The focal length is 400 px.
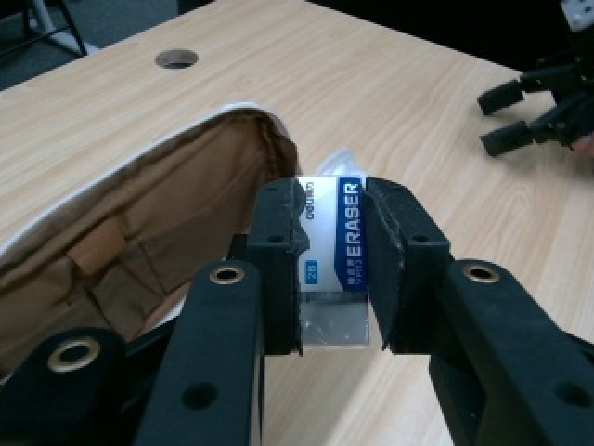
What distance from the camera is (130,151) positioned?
0.366 m

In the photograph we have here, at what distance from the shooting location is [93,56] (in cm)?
47.4

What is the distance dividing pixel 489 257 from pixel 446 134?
15.3 centimetres

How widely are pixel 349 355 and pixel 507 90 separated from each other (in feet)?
1.053

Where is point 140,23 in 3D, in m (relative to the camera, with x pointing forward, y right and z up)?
(2.118, -0.824, 1.049)

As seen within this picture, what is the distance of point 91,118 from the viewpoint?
15.62 inches

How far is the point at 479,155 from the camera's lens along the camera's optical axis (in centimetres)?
38.5

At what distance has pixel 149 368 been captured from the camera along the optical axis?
70 millimetres

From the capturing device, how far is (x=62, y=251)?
0.180 metres

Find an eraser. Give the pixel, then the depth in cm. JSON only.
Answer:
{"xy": [335, 244], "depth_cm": 10.9}

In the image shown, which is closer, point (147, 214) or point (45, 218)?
point (45, 218)

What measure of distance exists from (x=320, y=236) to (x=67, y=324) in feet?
0.504

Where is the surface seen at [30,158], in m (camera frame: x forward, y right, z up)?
(0.355, -0.234, 0.056)

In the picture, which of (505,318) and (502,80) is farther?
(502,80)

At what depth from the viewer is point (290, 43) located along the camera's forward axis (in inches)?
20.32

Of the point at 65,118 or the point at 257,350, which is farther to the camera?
the point at 65,118

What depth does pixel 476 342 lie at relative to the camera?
0.206ft

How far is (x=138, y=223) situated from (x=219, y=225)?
6.0 cm
